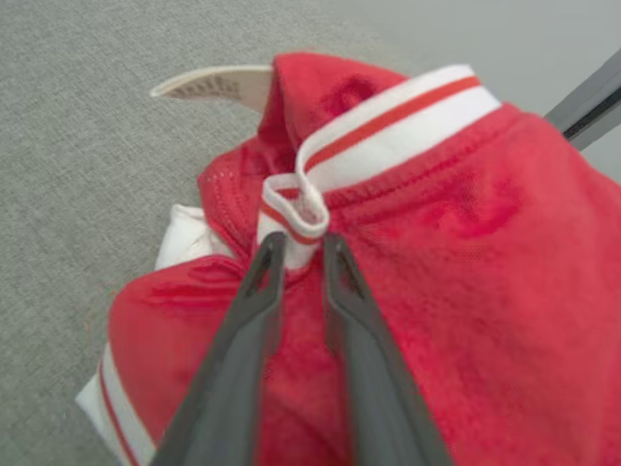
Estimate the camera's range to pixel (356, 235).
Roughly 9.5 cm from the viewpoint.

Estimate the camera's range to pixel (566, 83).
Roughly 44.1 cm from the viewpoint.

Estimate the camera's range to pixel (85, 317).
Roughly 11.7 cm from the viewpoint.

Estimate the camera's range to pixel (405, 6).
Roughly 50.7 cm from the viewpoint.

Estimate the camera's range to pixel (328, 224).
Roughly 9.4 cm from the viewpoint.

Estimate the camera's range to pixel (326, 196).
Roughly 9.5 cm from the viewpoint.

